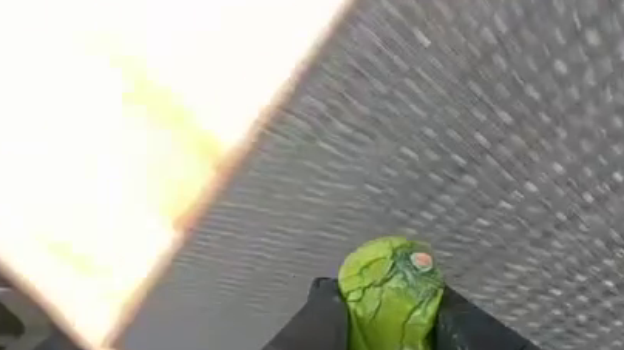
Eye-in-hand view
I need the actual distance from the point at (294, 122) to the point at (292, 10), not the on-screen one. In cm, please. Reply in plain English.
Roughly 3.8 centimeters in a straight line.
Checking: how far is the point at (76, 31) from my camera right now in cm? Reply in plain English.
I'd say 20.9 centimeters.
What's the distance between the point at (76, 31) and the point at (465, 84) in cm? Reply in plain English.
approx 15.4 centimeters
What's the spatial distance between the point at (329, 113) and the point at (385, 179) in cm? Reply in plain English.
I'd say 3.0 centimeters.
Of the point at (385, 179) and the point at (465, 84), which sits deeper in the scene? Reply in plain English.
The point at (385, 179) is the farther one.
What is the depth value of the point at (292, 10) in cm? Reply in plain English.
About 16.5 centimeters from the camera.
